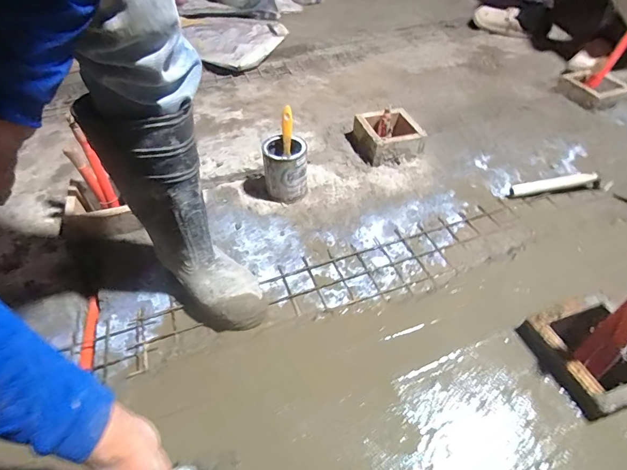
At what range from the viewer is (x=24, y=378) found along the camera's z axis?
0.279 m

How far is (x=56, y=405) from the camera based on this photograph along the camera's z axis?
29.0cm

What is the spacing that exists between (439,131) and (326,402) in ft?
2.839

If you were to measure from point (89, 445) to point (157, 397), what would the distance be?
0.940ft

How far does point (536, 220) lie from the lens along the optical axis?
0.810 meters

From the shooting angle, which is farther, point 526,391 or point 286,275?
point 286,275

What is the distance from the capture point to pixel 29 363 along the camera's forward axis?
0.938 feet

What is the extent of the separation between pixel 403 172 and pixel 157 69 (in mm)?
690

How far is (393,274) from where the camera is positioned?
0.732m

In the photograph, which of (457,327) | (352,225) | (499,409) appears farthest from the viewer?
(352,225)

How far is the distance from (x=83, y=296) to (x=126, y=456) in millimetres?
530

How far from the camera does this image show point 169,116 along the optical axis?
0.476 metres

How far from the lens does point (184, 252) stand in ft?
2.060

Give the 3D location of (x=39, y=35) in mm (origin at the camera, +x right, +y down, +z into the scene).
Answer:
(-230, -167, 299)

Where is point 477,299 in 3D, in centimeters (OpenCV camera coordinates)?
(30.5, 12.1, 67.7)

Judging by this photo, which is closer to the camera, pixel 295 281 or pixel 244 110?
pixel 295 281

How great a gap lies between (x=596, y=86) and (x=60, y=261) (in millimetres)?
1651

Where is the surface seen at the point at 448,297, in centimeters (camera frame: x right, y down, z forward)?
(25.3, 11.7, 68.0)

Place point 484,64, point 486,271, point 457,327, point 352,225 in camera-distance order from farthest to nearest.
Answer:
point 484,64 > point 352,225 > point 486,271 > point 457,327

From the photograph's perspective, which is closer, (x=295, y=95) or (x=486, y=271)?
(x=486, y=271)

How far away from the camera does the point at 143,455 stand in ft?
1.091

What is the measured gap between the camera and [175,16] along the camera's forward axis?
15.80 inches

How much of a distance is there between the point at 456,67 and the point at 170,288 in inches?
51.31
